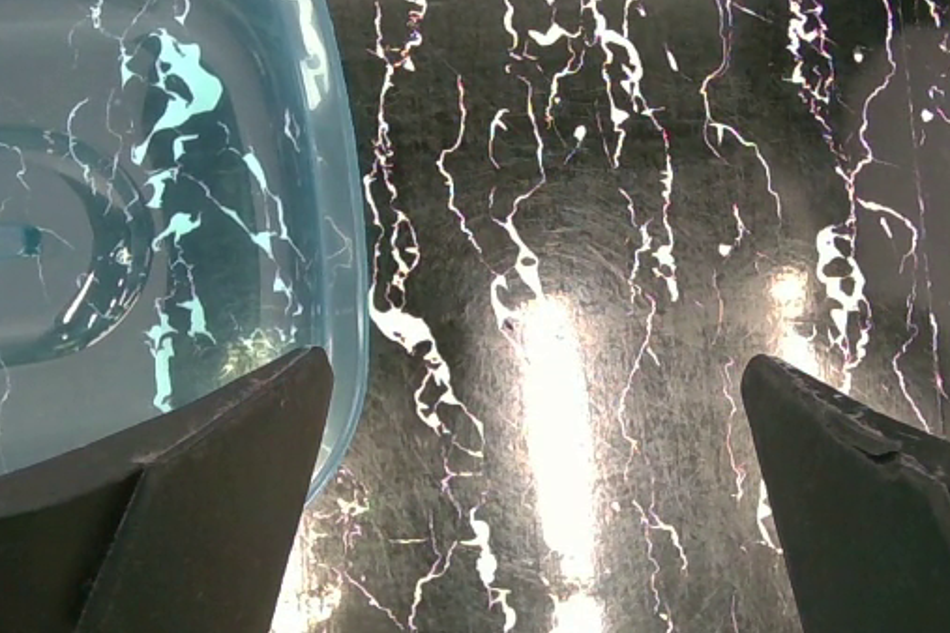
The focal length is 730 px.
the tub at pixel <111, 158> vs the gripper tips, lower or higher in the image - higher
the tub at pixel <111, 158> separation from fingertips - 24.6 cm
